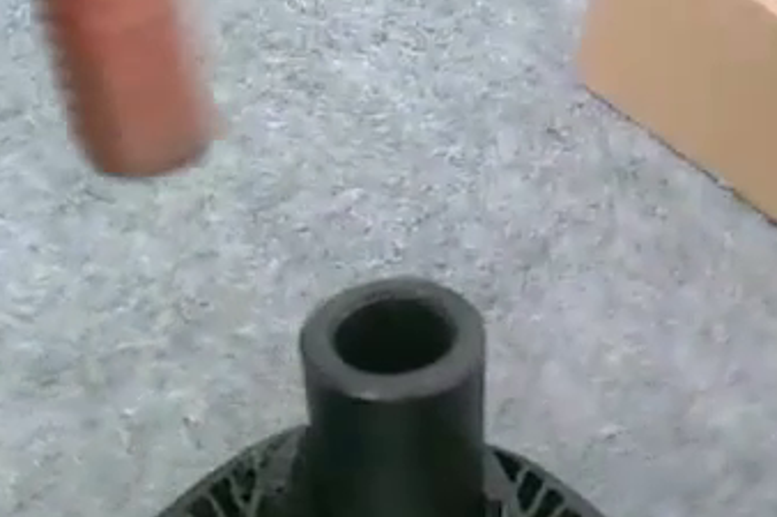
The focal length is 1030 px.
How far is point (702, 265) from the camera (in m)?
0.324
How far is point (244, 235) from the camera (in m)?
0.308
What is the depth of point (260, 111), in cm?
33.9
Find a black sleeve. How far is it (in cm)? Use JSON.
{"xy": [389, 414], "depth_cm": 10.9}
